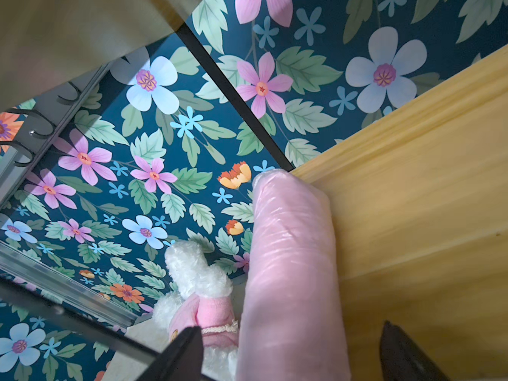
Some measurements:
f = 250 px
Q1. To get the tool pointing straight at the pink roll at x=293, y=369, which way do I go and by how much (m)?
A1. Left by 0.001 m; down by 0.007 m

